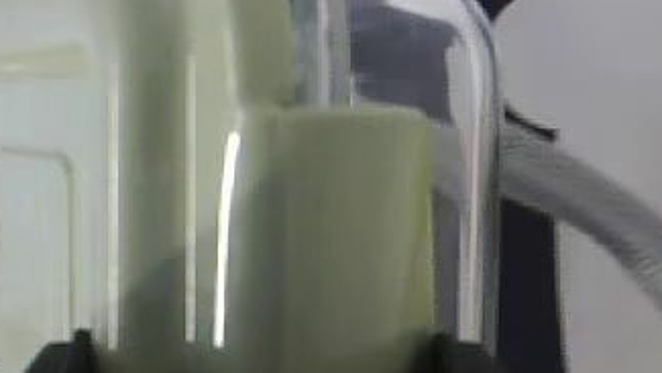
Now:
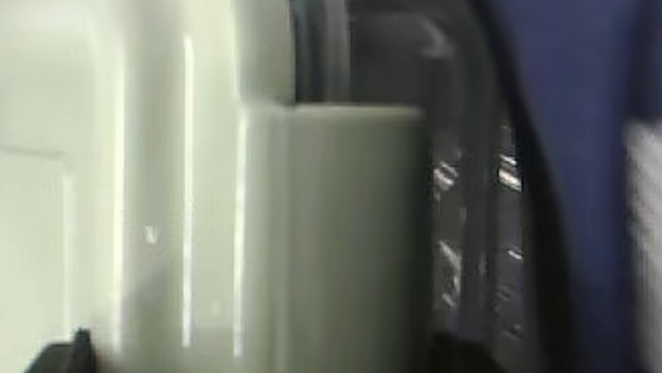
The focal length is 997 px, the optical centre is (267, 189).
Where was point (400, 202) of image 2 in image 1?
moved
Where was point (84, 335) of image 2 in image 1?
moved
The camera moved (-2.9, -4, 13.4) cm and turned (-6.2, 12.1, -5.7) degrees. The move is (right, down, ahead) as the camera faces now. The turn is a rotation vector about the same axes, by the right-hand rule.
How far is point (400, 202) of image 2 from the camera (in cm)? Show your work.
Match in image 1: it moved, so can't triangulate
Estimated depth ~ 10.2 cm
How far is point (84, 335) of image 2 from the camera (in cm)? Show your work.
Match in image 1: it moved, so can't triangulate
Estimated depth ~ 11.3 cm
